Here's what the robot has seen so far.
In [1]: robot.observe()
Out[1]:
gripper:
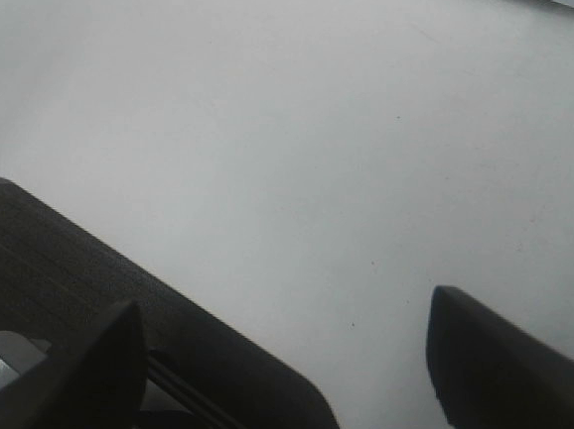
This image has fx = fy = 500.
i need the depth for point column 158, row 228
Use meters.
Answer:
0.377 metres.
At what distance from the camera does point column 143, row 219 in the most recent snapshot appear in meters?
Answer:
0.381 metres.
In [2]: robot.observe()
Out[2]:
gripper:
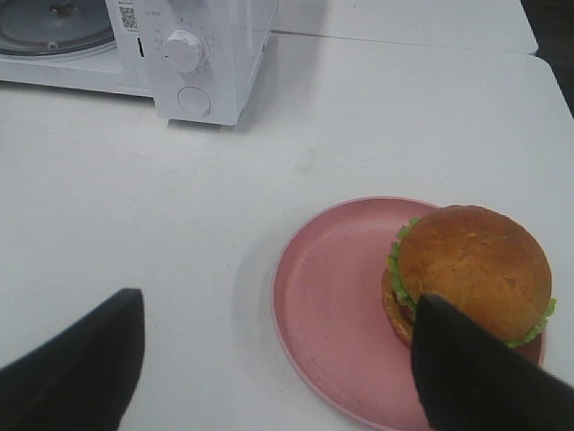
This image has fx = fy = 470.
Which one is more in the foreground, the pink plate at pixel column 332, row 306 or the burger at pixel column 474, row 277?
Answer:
The burger.
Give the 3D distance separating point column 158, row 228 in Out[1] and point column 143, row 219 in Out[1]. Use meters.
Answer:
0.015 metres.
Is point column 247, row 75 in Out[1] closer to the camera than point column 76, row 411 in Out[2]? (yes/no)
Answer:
No.
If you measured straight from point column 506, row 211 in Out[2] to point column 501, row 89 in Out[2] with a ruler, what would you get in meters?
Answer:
0.216 metres.
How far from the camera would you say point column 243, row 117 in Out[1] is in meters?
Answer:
0.393 metres.
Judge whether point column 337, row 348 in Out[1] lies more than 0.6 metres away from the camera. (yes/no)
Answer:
No.
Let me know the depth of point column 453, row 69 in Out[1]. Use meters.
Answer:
0.381 metres.
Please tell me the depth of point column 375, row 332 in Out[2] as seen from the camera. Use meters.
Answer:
0.385 metres.
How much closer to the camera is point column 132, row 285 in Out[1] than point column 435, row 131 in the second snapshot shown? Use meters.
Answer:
0.189 metres.
